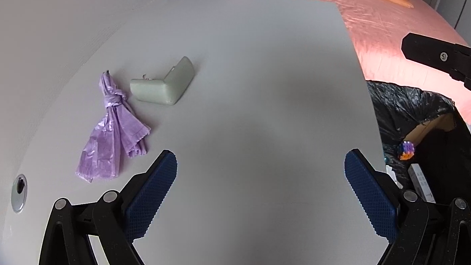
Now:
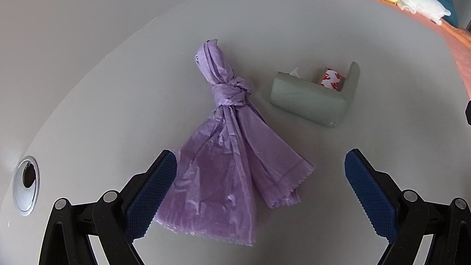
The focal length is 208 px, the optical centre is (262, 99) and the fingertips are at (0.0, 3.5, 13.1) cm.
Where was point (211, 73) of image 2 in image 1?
[104, 90]
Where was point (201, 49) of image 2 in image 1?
[101, 78]
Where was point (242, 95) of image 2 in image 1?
[117, 98]
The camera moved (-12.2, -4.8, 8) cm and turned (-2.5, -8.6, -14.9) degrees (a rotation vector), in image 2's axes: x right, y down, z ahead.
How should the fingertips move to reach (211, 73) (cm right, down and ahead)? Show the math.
Same point in image 1: (104, 90)
Lens distortion: too large to triangulate
Depth ≈ 16.0 cm
Right of the camera = (x − centre x) × depth ÷ focal length = (211 − 262) × 16.0 ÷ 208 = -3.9 cm
Down from the camera = (y − centre y) × depth ÷ focal length = (73 − 99) × 16.0 ÷ 208 = -2.0 cm
Offset = (right, down, depth) − fingertips = (-3.9, -2.0, 16.0) − (0.0, 3.5, 13.1) = (-3.9, -5.5, 2.9) cm
Would closing now pinch that exact spot? no
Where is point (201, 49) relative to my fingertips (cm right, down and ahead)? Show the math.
Same point in image 1: (101, 78)
Lens distortion: too large to triangulate
Depth ≈ 17.1 cm
Right of the camera ≈ -5.3 cm
Down from the camera ≈ -4.3 cm
Offset = (right, down, depth) − fingertips = (-5.3, -4.3, 17.1) − (0.0, 3.5, 13.1) = (-5.3, -7.8, 4.0) cm
Would closing now pinch that exact spot? no
